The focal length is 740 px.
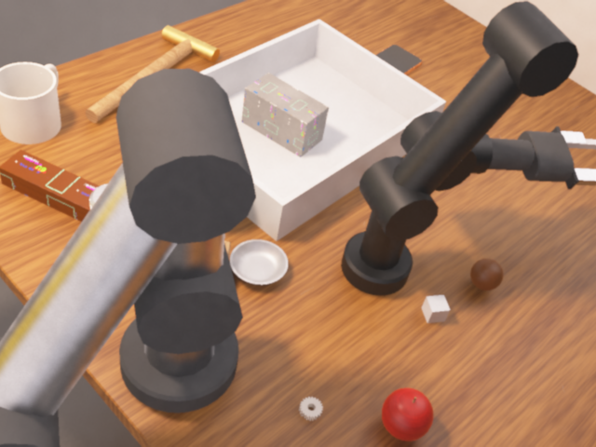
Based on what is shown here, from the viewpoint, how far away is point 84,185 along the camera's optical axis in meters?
1.063

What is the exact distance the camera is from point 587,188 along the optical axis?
1271 millimetres

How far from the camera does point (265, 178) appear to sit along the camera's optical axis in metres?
1.171

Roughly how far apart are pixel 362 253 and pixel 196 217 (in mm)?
421

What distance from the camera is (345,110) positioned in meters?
1.320

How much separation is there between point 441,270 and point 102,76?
0.668m

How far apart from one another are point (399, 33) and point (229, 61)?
44.7 cm

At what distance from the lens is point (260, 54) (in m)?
1.293

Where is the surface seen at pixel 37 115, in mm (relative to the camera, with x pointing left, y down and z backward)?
(389, -161, -1122)

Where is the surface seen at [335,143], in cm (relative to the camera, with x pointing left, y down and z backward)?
(-6.4, -13.5, -125.3)

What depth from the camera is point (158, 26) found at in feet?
8.600

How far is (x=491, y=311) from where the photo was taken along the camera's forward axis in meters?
1.052

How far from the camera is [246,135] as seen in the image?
4.053 ft

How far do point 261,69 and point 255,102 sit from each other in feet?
0.452

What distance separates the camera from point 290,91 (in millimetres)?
1214

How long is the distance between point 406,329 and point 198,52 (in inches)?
26.03

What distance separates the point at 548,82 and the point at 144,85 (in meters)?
0.459

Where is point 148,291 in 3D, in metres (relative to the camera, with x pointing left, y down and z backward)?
(0.150, 0.068, -0.750)
